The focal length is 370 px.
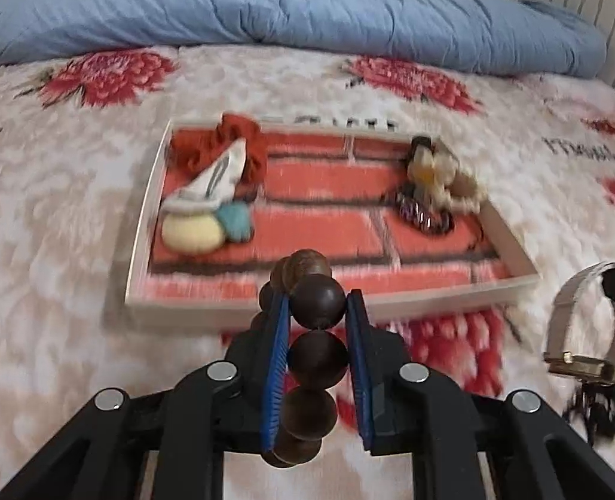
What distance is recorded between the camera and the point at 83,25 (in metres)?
0.535

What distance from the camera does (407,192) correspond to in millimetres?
362

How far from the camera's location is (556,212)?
1.326 ft

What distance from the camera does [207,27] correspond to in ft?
2.033

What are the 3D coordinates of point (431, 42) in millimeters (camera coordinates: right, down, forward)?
(282, -465, 708)

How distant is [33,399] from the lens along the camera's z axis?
17.7 cm

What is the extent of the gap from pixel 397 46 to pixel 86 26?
669 mm

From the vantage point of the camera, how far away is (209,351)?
23.5 cm

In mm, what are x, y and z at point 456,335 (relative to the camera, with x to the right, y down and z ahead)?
(118, 70, 274)

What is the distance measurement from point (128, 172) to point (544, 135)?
70.6cm

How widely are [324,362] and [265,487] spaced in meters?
0.127

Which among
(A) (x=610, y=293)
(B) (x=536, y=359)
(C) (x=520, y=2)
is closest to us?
(A) (x=610, y=293)

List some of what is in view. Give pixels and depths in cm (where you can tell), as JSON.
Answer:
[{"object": "floral blanket", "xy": [18, 220], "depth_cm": 27.2}, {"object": "wooden bead bracelet", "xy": [311, 345]}, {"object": "red scrunchie", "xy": [222, 145], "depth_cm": 34.1}]

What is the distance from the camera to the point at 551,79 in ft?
2.435

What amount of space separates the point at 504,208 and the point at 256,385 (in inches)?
15.99

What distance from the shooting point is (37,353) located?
0.199 meters

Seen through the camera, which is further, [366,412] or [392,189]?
[392,189]

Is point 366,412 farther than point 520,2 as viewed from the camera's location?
No
